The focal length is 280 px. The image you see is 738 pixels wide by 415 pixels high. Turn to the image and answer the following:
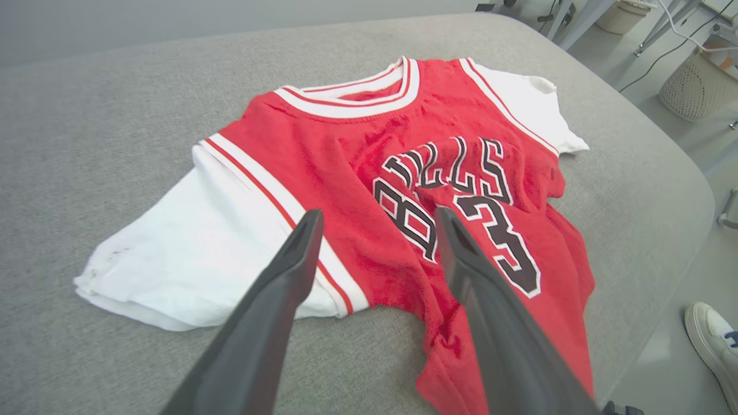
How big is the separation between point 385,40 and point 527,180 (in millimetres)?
234

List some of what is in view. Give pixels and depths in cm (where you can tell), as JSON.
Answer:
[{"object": "mesh basket", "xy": [697, 87]}, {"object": "garment", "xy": [345, 150], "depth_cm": 22.0}]

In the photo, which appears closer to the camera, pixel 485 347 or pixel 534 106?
pixel 485 347

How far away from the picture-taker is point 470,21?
1.403 feet

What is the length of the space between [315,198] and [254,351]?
5.43 inches

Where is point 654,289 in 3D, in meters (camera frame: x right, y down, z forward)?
(0.241, 0.076, 0.227)

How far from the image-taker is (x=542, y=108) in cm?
31.7

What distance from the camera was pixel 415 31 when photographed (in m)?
0.372

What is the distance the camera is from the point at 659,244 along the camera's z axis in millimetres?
255

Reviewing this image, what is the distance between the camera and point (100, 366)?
12.9 cm

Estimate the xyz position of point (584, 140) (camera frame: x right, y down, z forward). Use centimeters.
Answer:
(25.0, -6.8, 32.0)

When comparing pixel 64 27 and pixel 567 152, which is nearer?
pixel 567 152

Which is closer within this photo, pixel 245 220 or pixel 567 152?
pixel 245 220

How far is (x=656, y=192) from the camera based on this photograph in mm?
294

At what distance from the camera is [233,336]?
0.061 m

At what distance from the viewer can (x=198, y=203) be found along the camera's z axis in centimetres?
18.1

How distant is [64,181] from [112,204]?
3.8 centimetres

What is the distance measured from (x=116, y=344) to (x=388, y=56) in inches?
13.37
